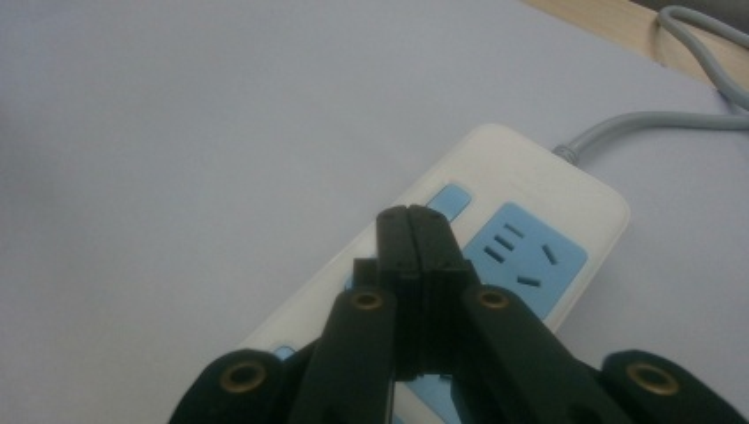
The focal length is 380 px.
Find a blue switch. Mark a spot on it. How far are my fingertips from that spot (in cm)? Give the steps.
Where the fingertips would meet: at (403, 241), depth: about 11.2 cm
Blue switch: at (447, 198), depth: about 14.7 cm
Ahead = object depth - fingertip depth = 14.7 - 11.2 = 3.5 cm
Right of the fingertips: about 2.0 cm
Down from the fingertips: about -1.4 cm
Total distance = sqrt(ahead^2 + right^2 + down^2) = sqrt(3.5^2 + 2.0^2 + (-1.4)^2) = 4.3 cm
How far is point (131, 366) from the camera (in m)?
0.14
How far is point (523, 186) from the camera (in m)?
0.15
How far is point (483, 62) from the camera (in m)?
0.23
